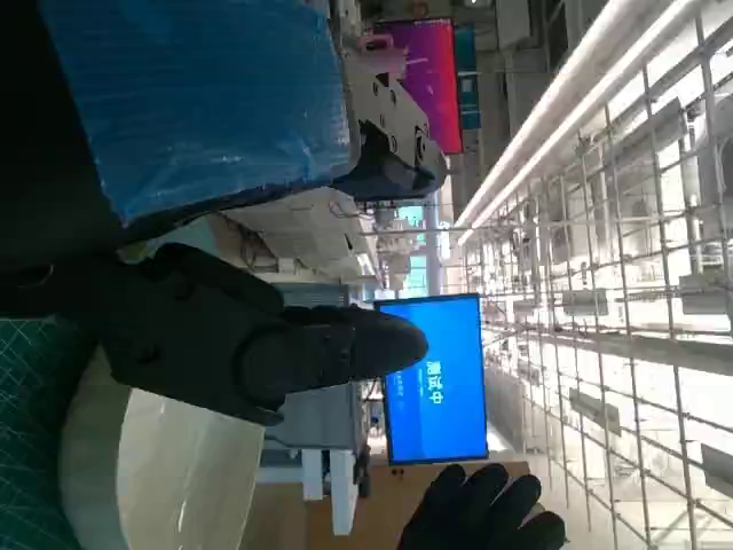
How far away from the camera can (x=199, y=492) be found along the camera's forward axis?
16.08 inches

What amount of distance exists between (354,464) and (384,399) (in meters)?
0.25

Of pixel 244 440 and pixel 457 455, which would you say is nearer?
pixel 244 440

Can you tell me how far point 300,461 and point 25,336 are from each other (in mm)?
1157

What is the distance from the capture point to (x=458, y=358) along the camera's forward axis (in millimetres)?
1418

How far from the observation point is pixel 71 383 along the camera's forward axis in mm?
262

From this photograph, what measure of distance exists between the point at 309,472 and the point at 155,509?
3.257 ft

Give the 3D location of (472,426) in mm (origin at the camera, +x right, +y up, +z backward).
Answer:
(338, -469, -1411)

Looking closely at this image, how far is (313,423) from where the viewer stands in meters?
1.18

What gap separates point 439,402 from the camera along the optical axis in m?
1.42

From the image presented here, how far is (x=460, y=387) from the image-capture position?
141.5 centimetres

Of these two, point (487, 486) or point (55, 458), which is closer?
point (55, 458)

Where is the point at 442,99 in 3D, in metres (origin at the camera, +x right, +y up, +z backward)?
(0.336, 0.773, -1.935)

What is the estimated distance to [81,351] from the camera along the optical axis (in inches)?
10.75

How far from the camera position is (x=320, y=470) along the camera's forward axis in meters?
1.27

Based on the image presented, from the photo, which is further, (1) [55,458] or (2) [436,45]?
(2) [436,45]

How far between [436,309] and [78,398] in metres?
1.24

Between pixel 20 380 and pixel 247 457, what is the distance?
254mm

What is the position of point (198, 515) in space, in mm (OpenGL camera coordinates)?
(-148, -211, -396)

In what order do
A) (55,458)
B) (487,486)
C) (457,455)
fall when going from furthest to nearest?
(457,455)
(487,486)
(55,458)

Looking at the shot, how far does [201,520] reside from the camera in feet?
1.29

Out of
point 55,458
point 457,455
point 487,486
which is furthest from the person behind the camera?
point 457,455

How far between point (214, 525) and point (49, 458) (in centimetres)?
19.9
